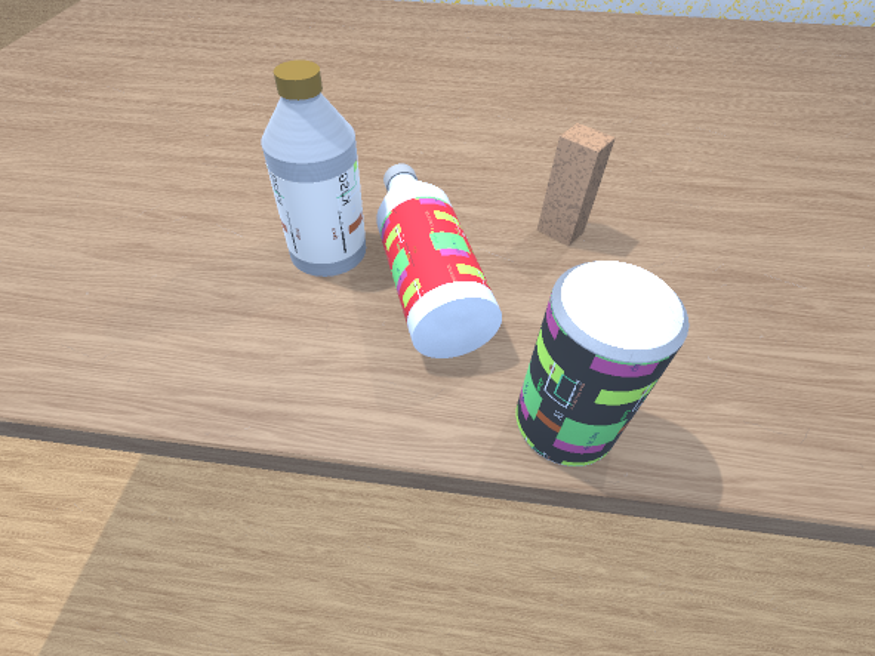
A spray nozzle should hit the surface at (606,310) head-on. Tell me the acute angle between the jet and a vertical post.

Roughly 0°

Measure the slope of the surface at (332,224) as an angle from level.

Roughly 90°

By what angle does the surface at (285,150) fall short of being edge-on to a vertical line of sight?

Roughly 34°

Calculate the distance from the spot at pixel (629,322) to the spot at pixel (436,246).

Roughly 156 millimetres

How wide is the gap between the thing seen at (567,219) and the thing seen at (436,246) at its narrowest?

Roughly 84 millimetres

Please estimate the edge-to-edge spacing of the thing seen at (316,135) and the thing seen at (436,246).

Roughly 11 millimetres

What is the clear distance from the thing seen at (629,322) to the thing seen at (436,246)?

Roughly 40 millimetres

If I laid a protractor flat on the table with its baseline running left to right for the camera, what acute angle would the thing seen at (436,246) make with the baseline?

Roughly 75°

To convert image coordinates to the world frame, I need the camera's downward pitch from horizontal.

Roughly 51°

